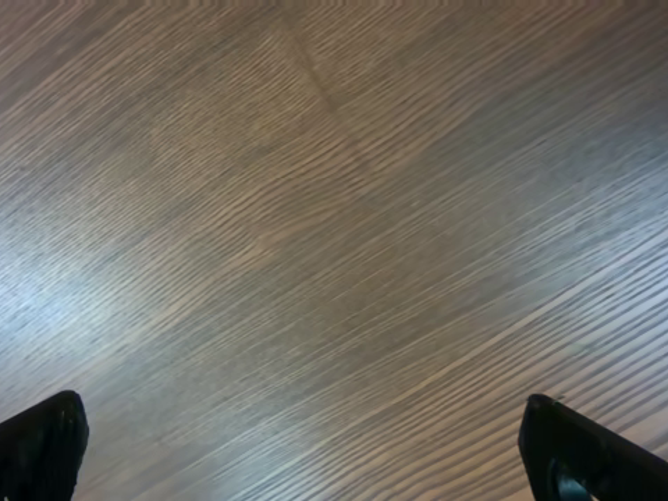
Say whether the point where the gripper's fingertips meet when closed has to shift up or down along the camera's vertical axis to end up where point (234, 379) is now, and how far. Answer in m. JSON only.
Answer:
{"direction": "down", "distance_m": 0.046}

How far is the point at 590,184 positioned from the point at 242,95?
204mm

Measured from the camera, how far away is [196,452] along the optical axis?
0.286m

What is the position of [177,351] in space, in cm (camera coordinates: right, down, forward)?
(-9.6, 6.2, 27.2)

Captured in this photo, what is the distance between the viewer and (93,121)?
0.793 ft

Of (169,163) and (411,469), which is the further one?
(411,469)

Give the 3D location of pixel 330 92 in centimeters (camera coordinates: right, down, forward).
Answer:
(-0.2, -8.7, 24.7)

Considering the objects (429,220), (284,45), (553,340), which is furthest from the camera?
(553,340)

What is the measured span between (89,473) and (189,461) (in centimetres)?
6.7

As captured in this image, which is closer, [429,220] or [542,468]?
[542,468]

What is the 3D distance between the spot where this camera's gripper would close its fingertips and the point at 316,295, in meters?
0.176

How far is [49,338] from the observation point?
265 mm

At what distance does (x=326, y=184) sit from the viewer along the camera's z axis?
257mm

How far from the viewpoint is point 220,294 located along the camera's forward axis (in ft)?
0.874

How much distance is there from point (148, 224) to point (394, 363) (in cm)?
17.0

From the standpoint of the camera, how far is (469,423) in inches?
11.59

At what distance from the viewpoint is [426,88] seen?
250 mm

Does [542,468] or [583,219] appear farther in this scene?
[583,219]

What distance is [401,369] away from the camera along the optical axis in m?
0.283

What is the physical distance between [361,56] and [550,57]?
103mm

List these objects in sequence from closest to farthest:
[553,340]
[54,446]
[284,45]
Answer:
1. [54,446]
2. [284,45]
3. [553,340]

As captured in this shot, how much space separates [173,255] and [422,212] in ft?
0.483

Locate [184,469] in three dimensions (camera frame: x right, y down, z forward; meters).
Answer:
(-0.098, 0.143, 0.288)

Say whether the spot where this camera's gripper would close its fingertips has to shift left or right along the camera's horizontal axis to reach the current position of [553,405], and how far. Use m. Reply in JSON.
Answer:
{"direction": "right", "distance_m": 0.048}

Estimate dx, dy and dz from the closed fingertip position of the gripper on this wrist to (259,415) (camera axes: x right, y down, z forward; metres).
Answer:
(-0.041, 0.070, 0.189)

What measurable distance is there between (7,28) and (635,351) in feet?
1.347

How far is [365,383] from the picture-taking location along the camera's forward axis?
284 millimetres
